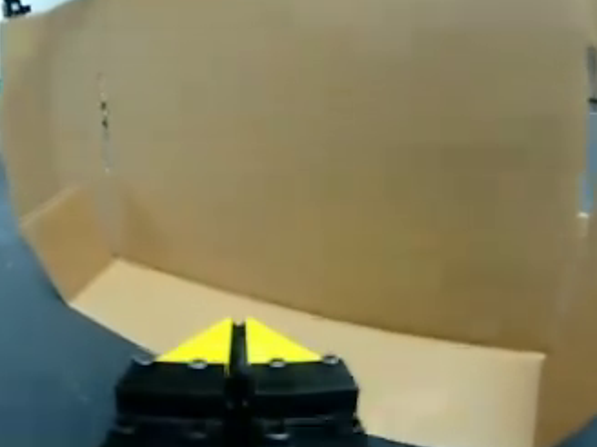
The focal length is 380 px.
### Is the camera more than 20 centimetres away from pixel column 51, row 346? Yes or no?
No.

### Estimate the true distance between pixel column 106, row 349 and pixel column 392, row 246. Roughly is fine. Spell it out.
Eleven centimetres.

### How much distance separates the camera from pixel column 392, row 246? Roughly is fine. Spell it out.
Twelve centimetres.

